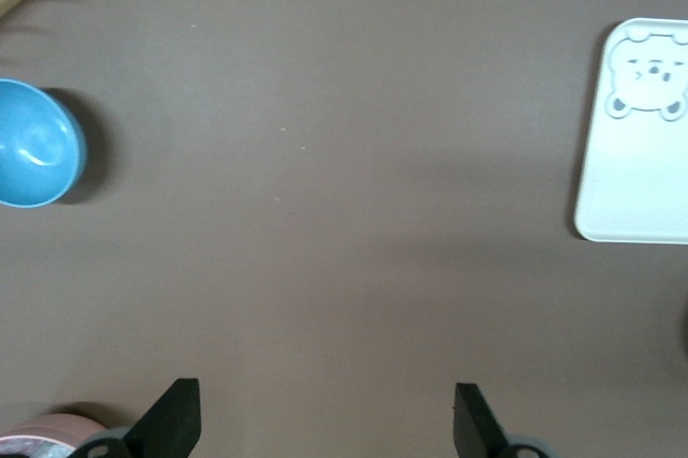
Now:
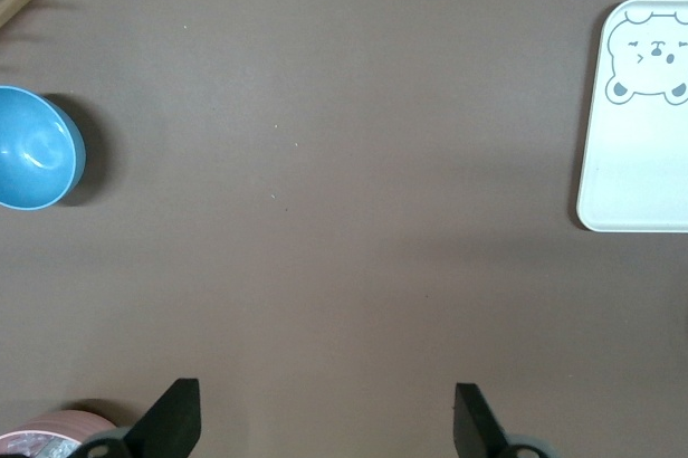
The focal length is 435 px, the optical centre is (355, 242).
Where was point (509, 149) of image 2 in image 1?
[512, 158]
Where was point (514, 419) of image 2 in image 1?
[508, 422]
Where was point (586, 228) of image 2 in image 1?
[583, 237]
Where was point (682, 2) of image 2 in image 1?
[679, 24]
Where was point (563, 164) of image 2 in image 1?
[563, 175]
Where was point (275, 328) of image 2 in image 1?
[275, 332]
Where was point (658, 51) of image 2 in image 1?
[655, 70]
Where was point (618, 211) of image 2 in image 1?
[613, 222]
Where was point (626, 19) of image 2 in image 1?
[626, 37]
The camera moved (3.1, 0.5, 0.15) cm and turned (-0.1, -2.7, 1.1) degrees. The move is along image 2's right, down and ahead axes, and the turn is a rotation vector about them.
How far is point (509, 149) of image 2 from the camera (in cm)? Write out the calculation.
Match in image 1: (512, 158)
Lens distortion: small
Corrected for the turn = (512, 158) rotated by (0.1, 2.7, -1.1) degrees = (534, 152)
Parallax in x = 534 - 509 = 25 px
Pixels from centre = 534 - 355 = 179 px
Depth = (focal length * move right - pixels from centre * move ahead) / parallax = (435 * 3.1 - 179 * 0.15) / 25 = (1348.5 - 26.85) / 25 = 1321.65 / 25 = 52.9 cm
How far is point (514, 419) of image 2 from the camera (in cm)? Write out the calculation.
Match in image 1: (508, 422)
Lens distortion: small
Corrected for the turn = (508, 422) rotated by (0.1, 2.7, -1.1) degrees = (535, 421)
Parallax in x = 535 - 514 = 21 px
Pixels from centre = 535 - 355 = 180 px
Depth = (focal length * move right - pixels from centre * move ahead) / parallax = (435 * 3.1 - 180 * 0.15) / 21 = (1348.5 - 27) / 21 = 1321.5 / 21 = 62.9 cm
